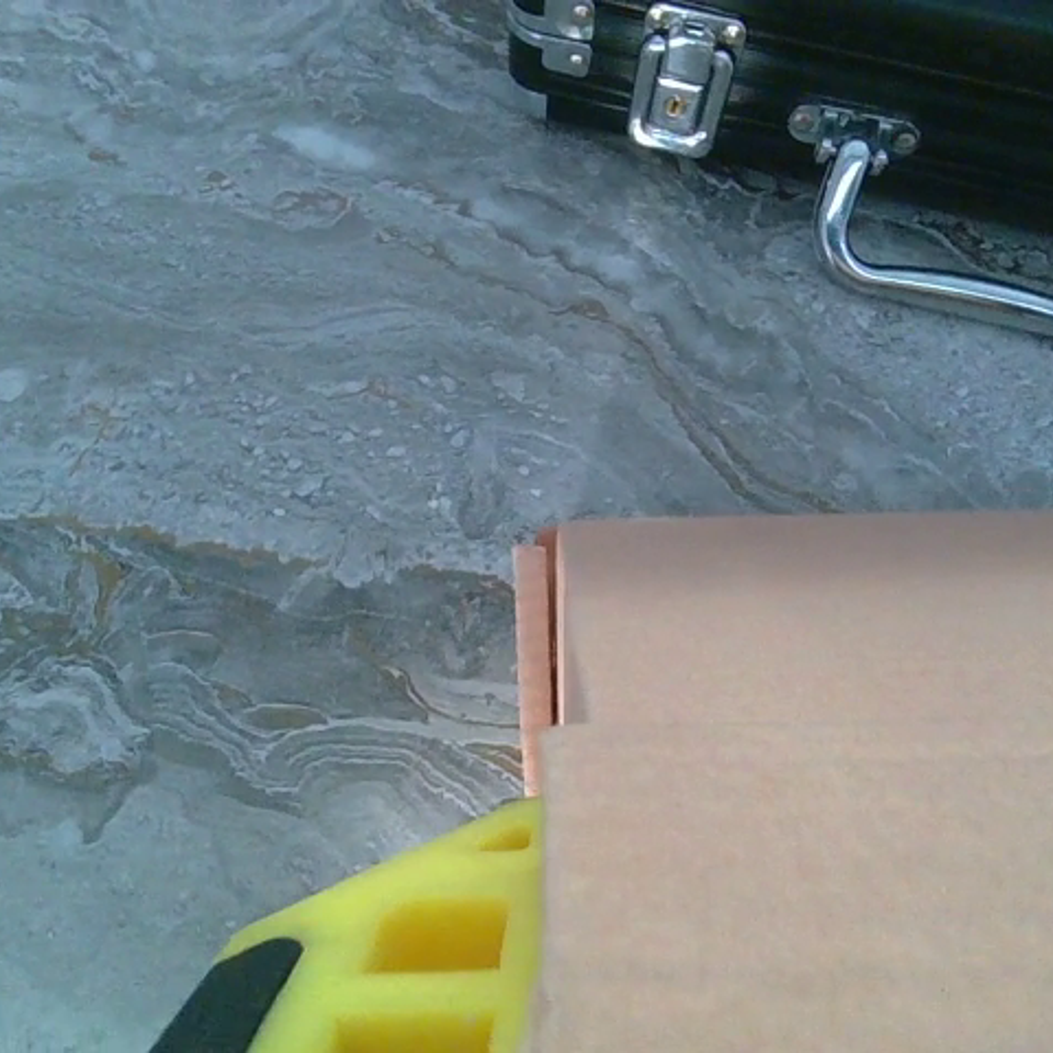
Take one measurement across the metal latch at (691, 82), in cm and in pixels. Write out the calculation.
Physical size ≈ 2.6 cm
Edge pixels: (636, 70), (728, 91)
Apparent size = √((728 − 636)² + (91 − 70)²) = 94 px
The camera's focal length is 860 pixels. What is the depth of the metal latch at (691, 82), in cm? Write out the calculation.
Distance = focal length × physical size ÷ apparent size = 860 × 2.6 ÷ 94 = 23.8 cm
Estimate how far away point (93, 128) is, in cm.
25.7
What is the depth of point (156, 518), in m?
0.200
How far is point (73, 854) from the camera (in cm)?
16.6
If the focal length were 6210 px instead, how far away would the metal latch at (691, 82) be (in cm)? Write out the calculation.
Distance = focal length × physical size ÷ apparent size = 6210 × 2.6 ÷ 94 = 171.8 cm
